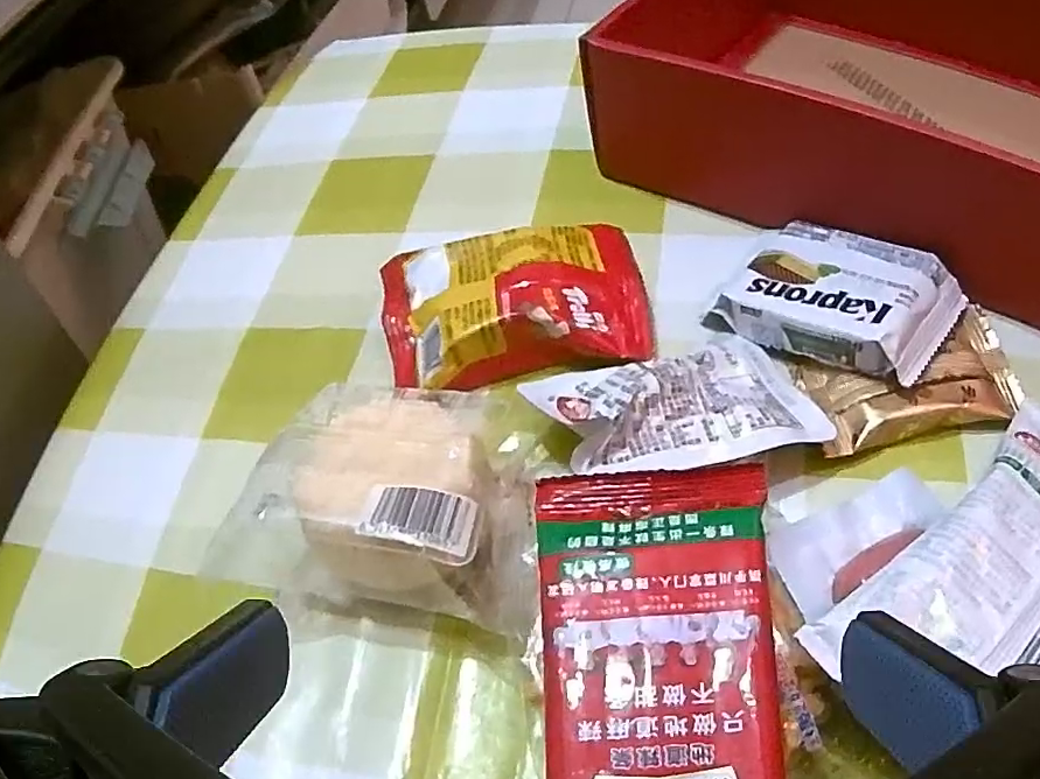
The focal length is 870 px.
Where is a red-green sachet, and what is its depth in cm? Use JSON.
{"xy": [655, 657], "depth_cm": 20.4}
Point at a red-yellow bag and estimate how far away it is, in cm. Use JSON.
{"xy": [516, 306], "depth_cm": 29.5}
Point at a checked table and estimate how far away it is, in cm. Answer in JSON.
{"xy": [200, 281], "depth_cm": 36.5}
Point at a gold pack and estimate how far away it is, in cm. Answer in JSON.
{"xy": [916, 400], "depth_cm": 27.0}
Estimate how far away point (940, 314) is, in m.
0.284
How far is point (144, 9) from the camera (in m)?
0.559
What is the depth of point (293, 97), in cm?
45.2
